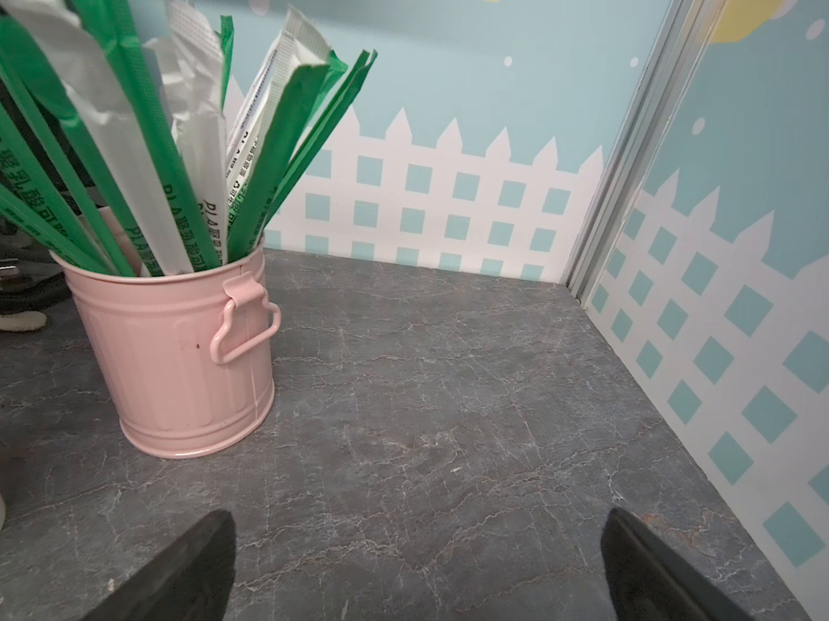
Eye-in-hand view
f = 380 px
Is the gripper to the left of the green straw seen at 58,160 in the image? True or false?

false

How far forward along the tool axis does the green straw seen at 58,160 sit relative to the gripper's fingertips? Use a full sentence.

The approach depth from the fingertips to the green straw seen at 58,160 is about 102 millimetres.

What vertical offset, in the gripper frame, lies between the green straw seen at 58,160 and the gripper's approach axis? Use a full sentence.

In the gripper's frame, the green straw seen at 58,160 sits relative to its pointing line, up or down, at 76 millimetres up.

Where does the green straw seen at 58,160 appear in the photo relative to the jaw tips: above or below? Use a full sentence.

In the photo, the green straw seen at 58,160 is above the jaw tips.

